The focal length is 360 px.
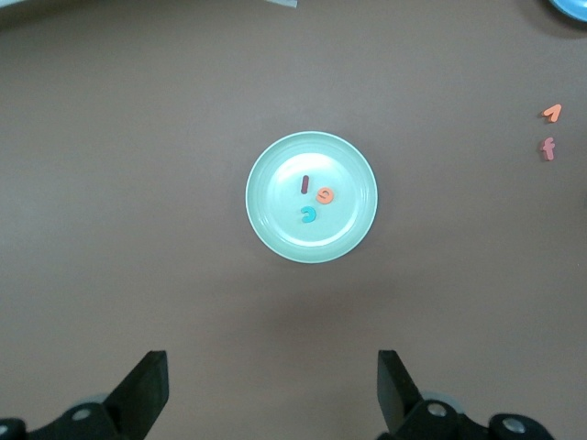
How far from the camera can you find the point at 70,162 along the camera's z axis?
56.1 centimetres

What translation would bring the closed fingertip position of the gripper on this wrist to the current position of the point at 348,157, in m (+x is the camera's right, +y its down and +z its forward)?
(0.089, -0.162, 0.368)

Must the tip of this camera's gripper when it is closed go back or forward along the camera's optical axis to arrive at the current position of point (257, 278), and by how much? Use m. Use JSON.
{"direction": "forward", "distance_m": 0.407}

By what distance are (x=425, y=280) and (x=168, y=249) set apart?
41.3cm

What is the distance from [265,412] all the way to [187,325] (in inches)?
7.79

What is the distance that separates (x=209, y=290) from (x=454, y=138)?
17.74 inches

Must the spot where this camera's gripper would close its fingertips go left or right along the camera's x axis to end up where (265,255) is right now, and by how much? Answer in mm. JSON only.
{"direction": "left", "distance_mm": 39}

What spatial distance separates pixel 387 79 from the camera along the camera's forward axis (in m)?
0.532

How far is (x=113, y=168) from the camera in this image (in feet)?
1.838

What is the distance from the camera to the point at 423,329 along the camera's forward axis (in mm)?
571

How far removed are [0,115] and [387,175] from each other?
2.017 ft

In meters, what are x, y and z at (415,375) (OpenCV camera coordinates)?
(0.194, 0.248, 0.579)

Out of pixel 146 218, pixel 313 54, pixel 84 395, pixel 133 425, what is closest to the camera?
pixel 133 425

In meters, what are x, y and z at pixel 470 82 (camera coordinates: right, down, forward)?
(0.261, -0.213, 0.528)

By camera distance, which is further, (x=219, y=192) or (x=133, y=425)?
(x=219, y=192)

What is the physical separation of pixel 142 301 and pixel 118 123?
0.287m

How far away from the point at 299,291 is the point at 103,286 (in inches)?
12.74

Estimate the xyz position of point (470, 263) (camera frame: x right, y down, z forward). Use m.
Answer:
(0.275, 0.062, 0.557)

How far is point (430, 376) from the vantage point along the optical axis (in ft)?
1.898

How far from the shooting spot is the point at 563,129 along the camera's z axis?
531mm

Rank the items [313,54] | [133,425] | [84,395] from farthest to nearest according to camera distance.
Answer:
[84,395] → [313,54] → [133,425]

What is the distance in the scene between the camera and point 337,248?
0.547 meters

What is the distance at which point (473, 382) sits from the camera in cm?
57.7

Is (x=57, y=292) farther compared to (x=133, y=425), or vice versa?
(x=57, y=292)

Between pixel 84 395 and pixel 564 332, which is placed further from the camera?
pixel 84 395

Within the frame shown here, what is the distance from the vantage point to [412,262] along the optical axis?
560 millimetres

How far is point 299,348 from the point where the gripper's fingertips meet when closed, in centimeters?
44.1
